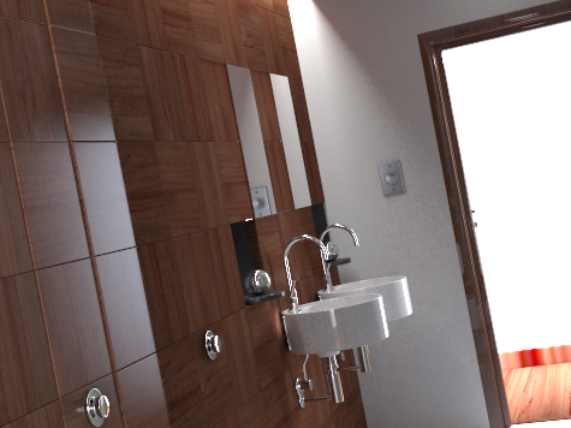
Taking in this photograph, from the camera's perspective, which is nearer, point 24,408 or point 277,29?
point 24,408

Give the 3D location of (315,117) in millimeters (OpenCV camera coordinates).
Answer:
(80, -265, 2962)

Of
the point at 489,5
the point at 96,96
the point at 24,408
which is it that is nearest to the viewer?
the point at 24,408

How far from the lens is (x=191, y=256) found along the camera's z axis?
3.08 m

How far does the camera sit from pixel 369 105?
9.58 feet

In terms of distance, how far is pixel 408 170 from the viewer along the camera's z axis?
2906 mm

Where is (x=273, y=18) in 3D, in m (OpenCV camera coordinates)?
(-0.04, -0.54, 2.97)

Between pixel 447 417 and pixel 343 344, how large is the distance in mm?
338

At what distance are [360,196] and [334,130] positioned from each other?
193mm

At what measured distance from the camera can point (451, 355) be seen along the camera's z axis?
2.91 metres

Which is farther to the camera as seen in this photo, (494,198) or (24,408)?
(494,198)

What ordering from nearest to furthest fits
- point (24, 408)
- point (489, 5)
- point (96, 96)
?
point (24, 408) < point (489, 5) < point (96, 96)

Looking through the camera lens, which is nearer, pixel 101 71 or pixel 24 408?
pixel 24 408

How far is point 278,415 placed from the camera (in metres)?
3.04

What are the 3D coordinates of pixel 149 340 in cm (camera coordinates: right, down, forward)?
(-40, 37, 309)

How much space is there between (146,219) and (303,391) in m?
0.67

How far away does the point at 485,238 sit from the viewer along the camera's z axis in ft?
9.40

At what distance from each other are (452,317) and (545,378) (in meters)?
0.28

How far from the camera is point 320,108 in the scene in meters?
2.96

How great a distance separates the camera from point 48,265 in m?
2.60

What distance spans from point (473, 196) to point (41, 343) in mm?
1184

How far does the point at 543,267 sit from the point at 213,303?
35.8 inches

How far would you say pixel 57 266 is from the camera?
2.64 metres
